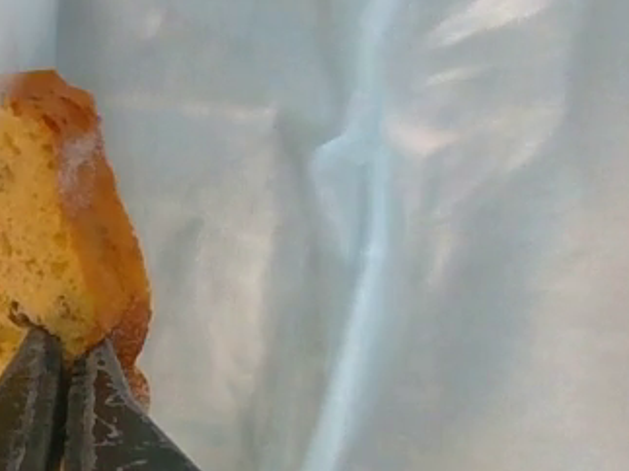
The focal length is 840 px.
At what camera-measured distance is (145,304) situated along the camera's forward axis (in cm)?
14.6

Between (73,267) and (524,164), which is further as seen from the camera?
(524,164)

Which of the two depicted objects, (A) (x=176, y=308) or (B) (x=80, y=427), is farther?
(A) (x=176, y=308)

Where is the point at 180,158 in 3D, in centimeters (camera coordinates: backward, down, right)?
(-27.3, -2.5, -4.4)

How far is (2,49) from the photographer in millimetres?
262

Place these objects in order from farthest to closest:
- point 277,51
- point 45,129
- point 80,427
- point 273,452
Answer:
point 273,452
point 277,51
point 45,129
point 80,427

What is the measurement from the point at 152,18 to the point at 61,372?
170 mm

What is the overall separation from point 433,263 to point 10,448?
20.8cm

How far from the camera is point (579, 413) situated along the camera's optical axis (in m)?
0.29

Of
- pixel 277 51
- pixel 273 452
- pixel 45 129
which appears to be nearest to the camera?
pixel 45 129

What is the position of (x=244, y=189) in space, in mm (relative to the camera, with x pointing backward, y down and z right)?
(-276, -15, -23)

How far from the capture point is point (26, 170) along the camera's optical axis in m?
0.13

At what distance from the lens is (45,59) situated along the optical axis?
26.5 centimetres

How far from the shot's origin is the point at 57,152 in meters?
0.13

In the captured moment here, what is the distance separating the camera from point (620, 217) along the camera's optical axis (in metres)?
0.28

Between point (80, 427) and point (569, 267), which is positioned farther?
point (569, 267)

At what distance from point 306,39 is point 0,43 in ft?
0.32

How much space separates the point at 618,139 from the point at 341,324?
0.321 ft

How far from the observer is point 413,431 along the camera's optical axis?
29.6cm

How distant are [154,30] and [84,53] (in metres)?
0.02

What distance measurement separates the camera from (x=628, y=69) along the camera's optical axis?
26.8 cm

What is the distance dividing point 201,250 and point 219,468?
0.08m

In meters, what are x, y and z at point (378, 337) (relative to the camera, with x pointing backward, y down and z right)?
(-0.288, 0.034, 0.019)
